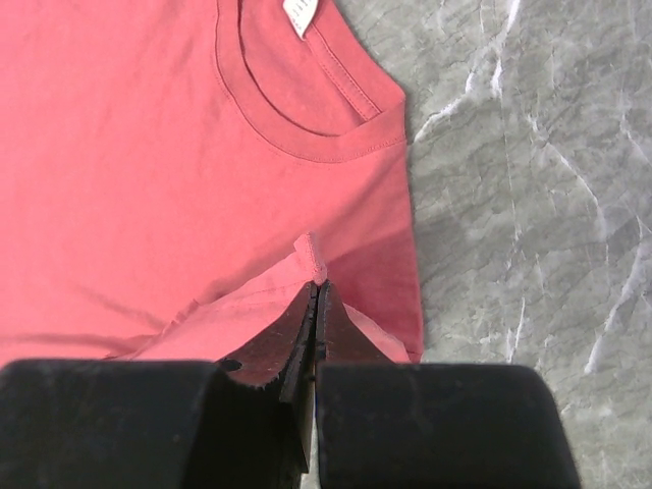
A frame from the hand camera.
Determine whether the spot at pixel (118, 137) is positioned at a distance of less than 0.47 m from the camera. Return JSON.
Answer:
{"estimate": true}
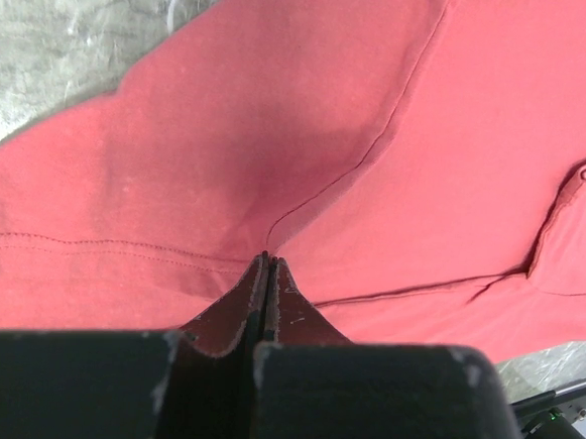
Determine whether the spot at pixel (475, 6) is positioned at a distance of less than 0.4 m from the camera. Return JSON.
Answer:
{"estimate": true}
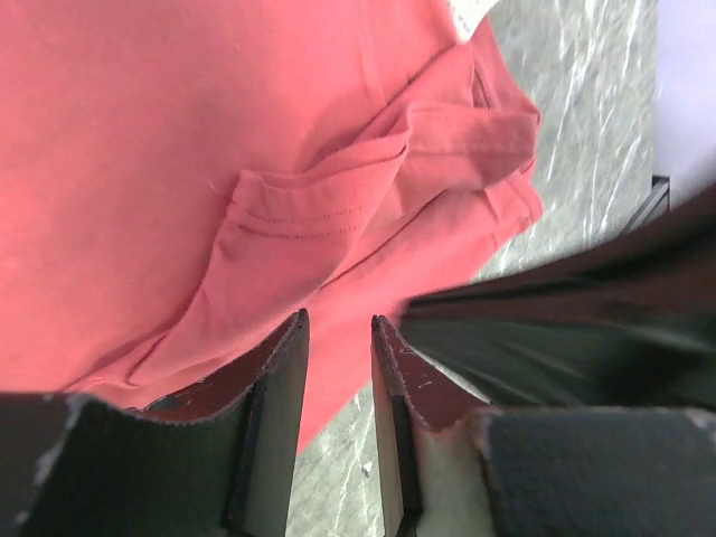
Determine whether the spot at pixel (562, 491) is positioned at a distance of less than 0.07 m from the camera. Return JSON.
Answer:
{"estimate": true}
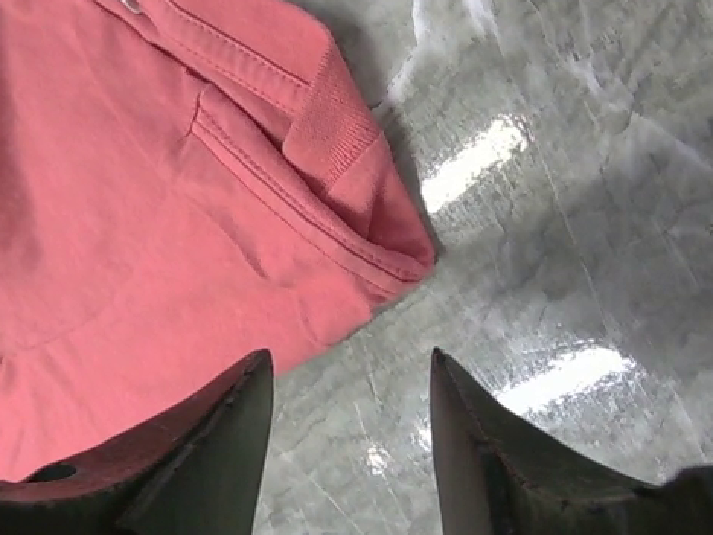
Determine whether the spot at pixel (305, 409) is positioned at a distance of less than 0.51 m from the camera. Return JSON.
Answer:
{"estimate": true}
